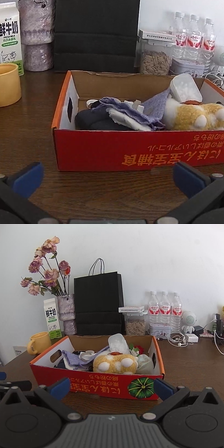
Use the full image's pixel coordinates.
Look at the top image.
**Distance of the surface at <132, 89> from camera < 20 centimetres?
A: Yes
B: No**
B

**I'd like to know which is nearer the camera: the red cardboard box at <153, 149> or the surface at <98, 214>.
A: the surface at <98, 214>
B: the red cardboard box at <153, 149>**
A

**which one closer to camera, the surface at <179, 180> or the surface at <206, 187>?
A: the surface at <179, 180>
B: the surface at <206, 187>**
B

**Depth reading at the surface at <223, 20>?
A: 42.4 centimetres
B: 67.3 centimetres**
B

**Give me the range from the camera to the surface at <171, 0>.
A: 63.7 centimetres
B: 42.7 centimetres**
A

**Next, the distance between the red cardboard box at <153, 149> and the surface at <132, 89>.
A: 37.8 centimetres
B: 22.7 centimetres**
B

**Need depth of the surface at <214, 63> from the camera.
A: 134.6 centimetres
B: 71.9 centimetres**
B

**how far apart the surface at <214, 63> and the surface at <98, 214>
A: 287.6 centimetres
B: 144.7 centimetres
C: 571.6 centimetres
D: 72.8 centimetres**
D

